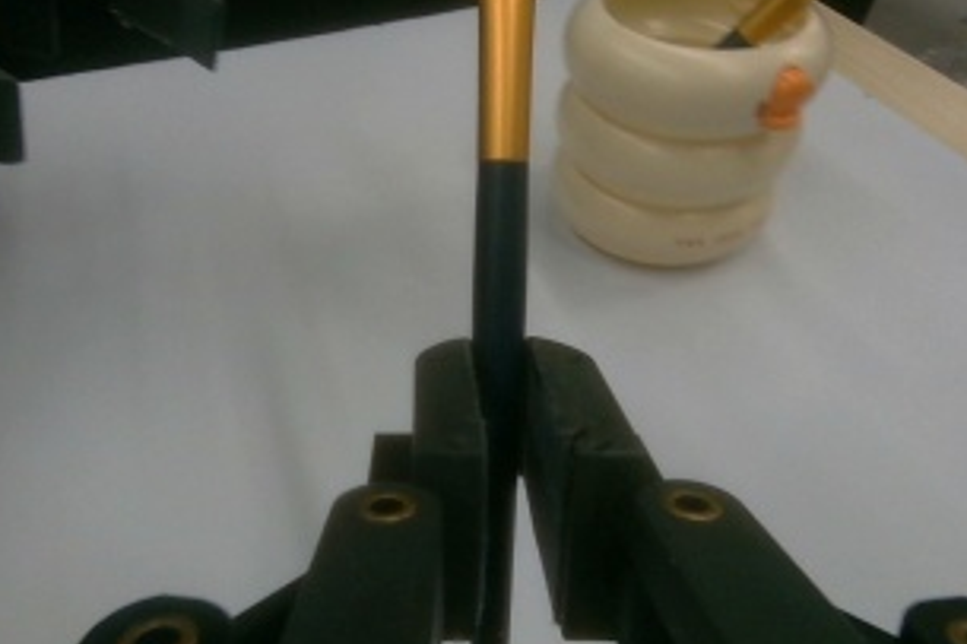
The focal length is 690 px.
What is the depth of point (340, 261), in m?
0.321
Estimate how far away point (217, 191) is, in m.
0.359
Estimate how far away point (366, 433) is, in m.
0.259
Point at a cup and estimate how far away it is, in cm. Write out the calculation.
Pixel: (680, 112)
Opposite edges: (559, 109), (799, 123)
Apparent span = √((799 − 559)² + (123 − 109)²) = 240 px
True span ≈ 9.5 cm
Depth = focal length × true span ÷ apparent span = 690 × 9.5 ÷ 240 = 27.3 cm
